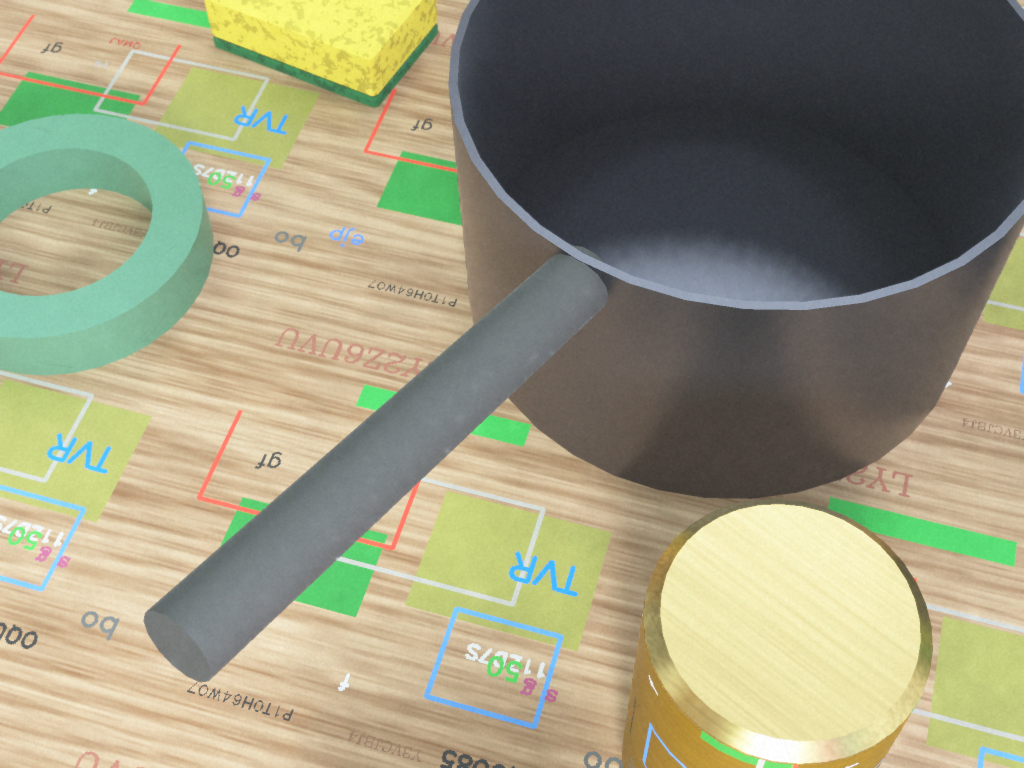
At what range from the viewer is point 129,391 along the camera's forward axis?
53.8 centimetres

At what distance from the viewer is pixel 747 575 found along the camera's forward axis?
37.0 centimetres

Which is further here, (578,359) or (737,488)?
(737,488)

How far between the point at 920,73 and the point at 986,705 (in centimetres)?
23.8

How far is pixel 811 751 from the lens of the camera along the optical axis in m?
0.345

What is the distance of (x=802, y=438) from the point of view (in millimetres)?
477

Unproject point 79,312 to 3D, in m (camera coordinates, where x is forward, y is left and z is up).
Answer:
(0.529, 0.161, 0.027)

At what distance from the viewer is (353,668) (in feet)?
1.554

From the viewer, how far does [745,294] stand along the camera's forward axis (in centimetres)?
55.6

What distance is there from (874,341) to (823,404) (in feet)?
0.108

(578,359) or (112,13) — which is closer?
(578,359)

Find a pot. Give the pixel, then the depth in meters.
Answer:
(691,201), 0.584 meters

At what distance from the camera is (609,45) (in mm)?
573

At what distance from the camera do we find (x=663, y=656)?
0.359 m

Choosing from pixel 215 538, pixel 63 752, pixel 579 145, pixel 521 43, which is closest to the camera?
pixel 63 752

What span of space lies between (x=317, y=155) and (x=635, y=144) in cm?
13.5

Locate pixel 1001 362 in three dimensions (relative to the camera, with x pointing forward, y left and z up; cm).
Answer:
(54.2, -18.7, 0.8)

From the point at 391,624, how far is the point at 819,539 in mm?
167
